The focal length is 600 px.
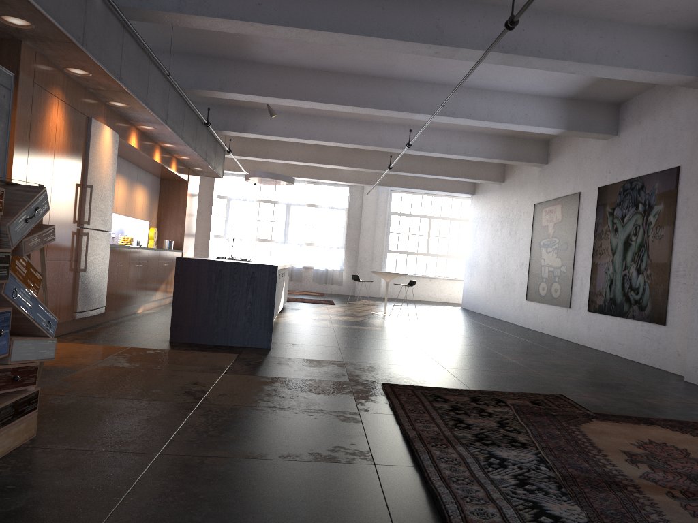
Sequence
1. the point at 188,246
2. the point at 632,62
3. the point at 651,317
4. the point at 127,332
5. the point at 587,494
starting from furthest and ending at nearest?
the point at 188,246
the point at 651,317
the point at 127,332
the point at 632,62
the point at 587,494

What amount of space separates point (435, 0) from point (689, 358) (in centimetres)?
501

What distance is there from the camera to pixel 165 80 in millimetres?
8004

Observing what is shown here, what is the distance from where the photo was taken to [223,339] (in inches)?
271

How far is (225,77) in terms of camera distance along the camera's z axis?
9079 millimetres

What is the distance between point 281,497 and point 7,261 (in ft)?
5.28

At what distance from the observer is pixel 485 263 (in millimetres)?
16532

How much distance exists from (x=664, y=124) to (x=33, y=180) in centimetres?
781

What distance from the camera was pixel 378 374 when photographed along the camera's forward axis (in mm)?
5818

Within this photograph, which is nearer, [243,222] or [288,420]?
[288,420]

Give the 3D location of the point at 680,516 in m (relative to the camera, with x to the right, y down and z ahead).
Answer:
(1.37, 1.09, 2.71)

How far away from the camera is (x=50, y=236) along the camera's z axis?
3.11 meters

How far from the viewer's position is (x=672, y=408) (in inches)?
212

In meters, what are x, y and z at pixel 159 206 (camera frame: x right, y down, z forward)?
(-4.32, -1.36, 12.10)

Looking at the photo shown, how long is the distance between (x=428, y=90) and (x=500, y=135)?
3.58 m

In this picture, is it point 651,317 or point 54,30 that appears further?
point 651,317

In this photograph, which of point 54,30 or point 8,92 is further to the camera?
point 54,30

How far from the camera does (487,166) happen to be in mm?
15438

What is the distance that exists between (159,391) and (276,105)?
8.25 m

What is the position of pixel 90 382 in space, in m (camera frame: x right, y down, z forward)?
(-2.12, 0.80, 4.50)

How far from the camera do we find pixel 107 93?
6729mm

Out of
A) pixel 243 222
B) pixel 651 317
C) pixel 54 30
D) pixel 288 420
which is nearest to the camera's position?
pixel 288 420

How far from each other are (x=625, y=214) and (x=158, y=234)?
8.67 metres
